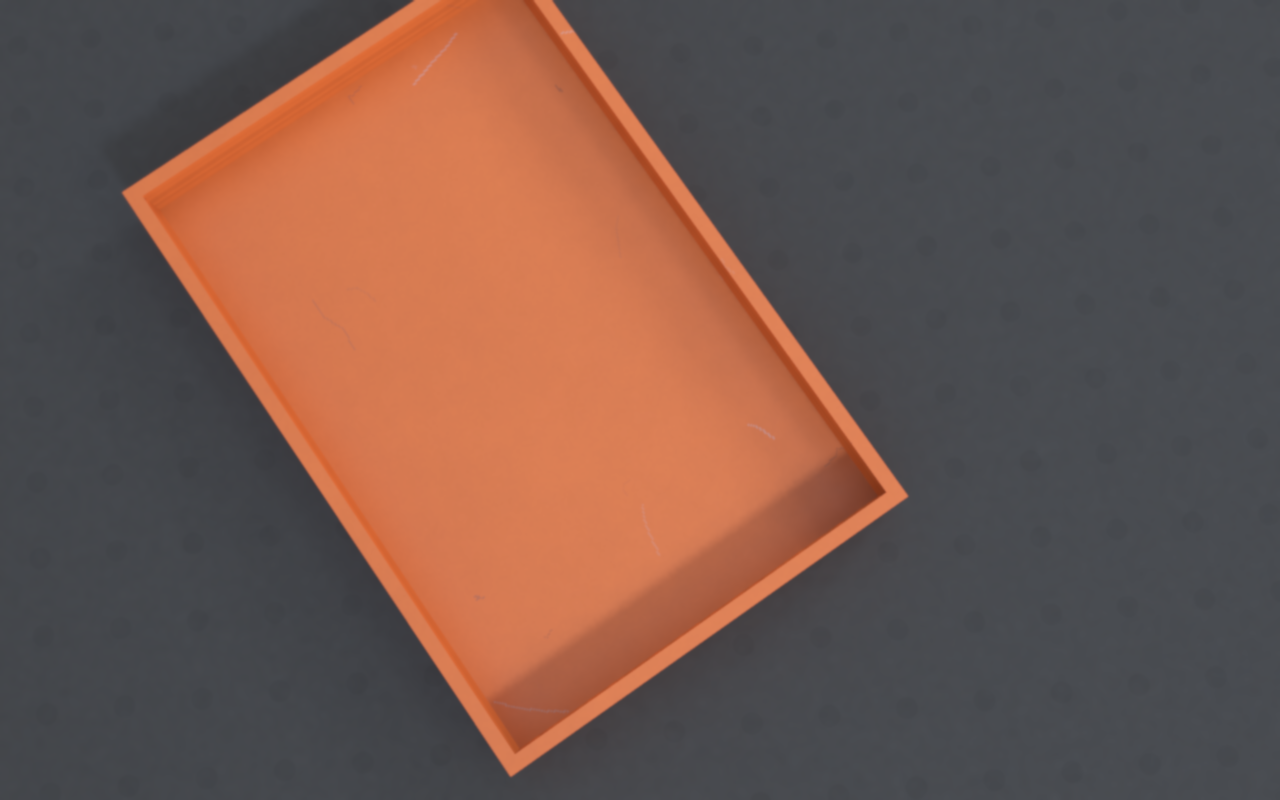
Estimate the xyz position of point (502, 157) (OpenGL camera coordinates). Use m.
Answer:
(-0.021, 0.038, -0.226)

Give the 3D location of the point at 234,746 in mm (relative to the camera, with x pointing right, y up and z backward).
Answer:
(-60, -52, -217)

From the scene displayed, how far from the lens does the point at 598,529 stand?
0.22m

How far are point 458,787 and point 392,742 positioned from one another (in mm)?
12

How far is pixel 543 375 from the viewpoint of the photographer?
22.1cm

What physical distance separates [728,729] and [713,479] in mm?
37

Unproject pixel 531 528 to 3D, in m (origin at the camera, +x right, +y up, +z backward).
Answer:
(-0.016, -0.019, -0.218)

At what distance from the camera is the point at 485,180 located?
8.88 inches

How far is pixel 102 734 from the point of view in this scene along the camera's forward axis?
21.8 cm

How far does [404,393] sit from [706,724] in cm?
6.7

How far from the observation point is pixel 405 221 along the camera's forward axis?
0.23 m

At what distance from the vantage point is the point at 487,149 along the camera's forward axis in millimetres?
226

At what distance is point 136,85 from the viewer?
23.1cm

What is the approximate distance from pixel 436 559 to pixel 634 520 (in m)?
0.03

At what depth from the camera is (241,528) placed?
222mm

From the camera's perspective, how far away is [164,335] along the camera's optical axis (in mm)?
226

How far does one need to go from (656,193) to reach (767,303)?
0.03 meters
